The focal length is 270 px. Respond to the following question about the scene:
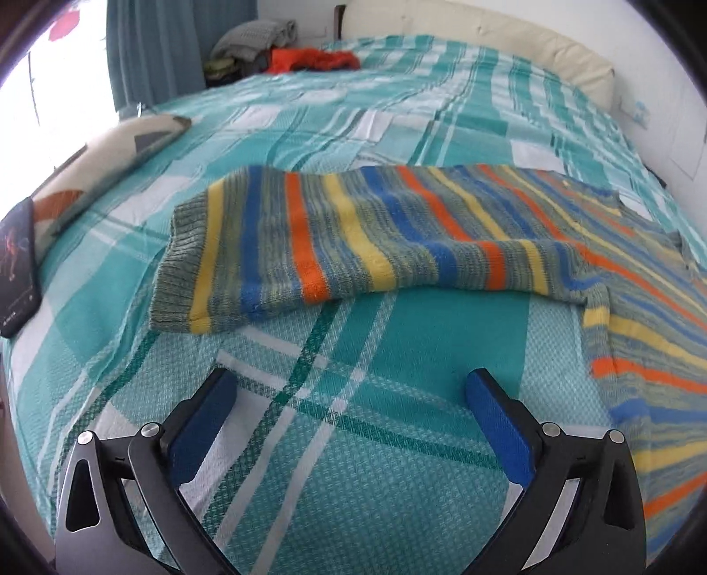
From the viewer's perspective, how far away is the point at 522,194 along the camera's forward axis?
0.162 meters

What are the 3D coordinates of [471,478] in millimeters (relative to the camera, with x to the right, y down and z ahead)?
(40, 61, 68)

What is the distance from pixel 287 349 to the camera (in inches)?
3.94

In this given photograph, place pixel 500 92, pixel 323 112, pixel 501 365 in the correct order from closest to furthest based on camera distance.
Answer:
pixel 501 365
pixel 323 112
pixel 500 92

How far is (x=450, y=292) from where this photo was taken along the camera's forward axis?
118 mm

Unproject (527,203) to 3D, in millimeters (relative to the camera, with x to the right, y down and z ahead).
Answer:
(125, -63, 154)

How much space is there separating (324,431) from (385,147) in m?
0.214

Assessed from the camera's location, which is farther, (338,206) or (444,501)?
(338,206)

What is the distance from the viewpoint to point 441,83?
0.653 meters

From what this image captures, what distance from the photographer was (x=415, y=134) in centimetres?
22.4

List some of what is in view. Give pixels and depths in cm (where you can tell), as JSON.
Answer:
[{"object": "teal-and-white checked bedspread", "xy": [389, 464], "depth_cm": 7.4}, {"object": "orange-red garment", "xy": [313, 60], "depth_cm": 79.7}, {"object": "patterned cushion", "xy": [105, 163]}, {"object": "striped sweater", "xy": [335, 239], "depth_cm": 13.0}, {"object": "dark phone", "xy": [17, 265]}, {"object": "cream headboard", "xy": [477, 40]}]

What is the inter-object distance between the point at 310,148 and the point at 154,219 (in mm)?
139

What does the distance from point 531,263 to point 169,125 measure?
1.434ft

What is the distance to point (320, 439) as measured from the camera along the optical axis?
0.261 feet

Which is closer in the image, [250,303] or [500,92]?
[250,303]

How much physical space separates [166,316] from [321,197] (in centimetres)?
10.5

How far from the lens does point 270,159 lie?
0.644 ft

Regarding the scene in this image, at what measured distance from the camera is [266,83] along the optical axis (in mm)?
670
